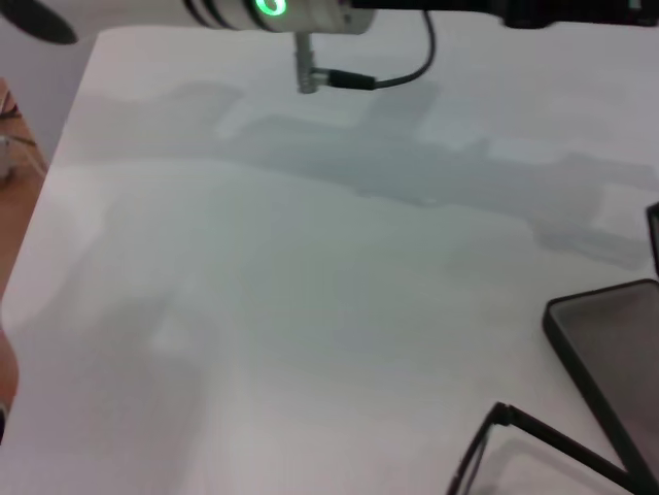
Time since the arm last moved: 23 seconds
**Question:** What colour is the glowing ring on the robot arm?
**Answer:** The glowing ring is green.

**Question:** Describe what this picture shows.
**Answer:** Part of a robot arm with a lit ring and a cable reaches over a mostly empty white table, with dark-edged objects at the lower right and soft shadows across the surface.

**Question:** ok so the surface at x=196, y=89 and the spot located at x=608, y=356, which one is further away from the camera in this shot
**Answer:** The surface at x=196, y=89

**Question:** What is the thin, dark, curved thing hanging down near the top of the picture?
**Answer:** It is a cable plugged into a metal connector on the robot arm.

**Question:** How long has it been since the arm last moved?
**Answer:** 23 seconds

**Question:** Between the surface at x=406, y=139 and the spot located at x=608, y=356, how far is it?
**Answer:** Approx. 20.3 cm

